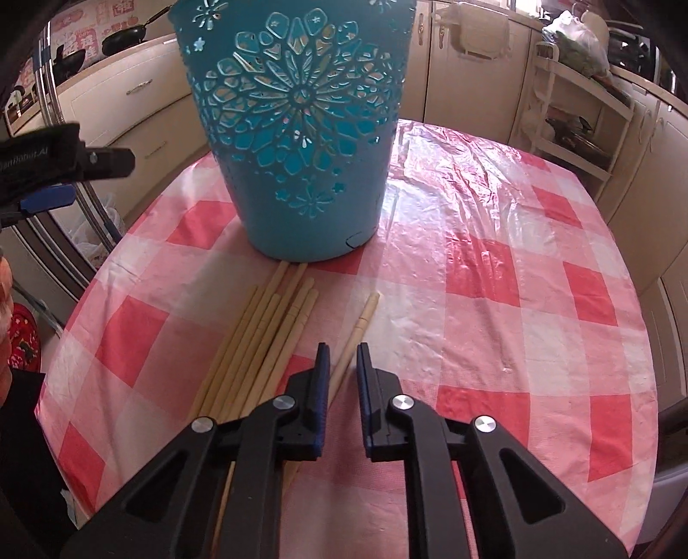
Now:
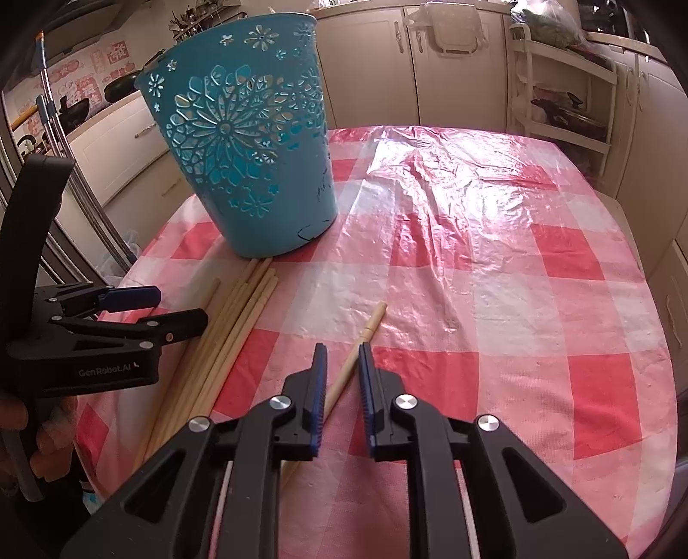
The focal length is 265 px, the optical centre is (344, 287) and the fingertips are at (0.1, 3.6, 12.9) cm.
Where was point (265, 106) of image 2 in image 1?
[361, 83]
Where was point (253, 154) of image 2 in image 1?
[328, 139]
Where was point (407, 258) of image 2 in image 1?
[463, 286]
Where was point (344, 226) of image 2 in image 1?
[390, 236]
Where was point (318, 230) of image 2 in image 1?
[365, 237]
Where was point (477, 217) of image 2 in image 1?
[519, 248]
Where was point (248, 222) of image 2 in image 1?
[290, 219]
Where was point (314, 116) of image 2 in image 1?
[398, 108]
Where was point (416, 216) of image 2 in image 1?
[465, 236]
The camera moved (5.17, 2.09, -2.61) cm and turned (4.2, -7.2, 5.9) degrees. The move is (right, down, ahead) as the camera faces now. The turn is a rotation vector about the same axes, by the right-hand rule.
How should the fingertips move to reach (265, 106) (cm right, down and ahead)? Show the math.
Same point in image 1: (361, 83)
Lens distortion: too large to triangulate
Estimated depth ~ 11.4 cm
Right of the camera ~ -4.3 cm
Down from the camera ~ -9.8 cm
From the fingertips = (right, down, depth) - fingertips = (-4.3, -9.8, 11.4) - (0.1, 3.6, 12.9) = (-4.4, -13.4, -1.5) cm
Between the fingers? no
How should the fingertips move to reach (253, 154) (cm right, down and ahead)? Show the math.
Same point in image 1: (328, 139)
Lens distortion: too large to triangulate
Estimated depth ~ 13.1 cm
Right of the camera ~ -5.2 cm
Down from the camera ~ -7.6 cm
From the fingertips = (right, down, depth) - fingertips = (-5.2, -7.6, 13.1) - (0.1, 3.6, 12.9) = (-5.3, -11.2, 0.2) cm
Between the fingers? no
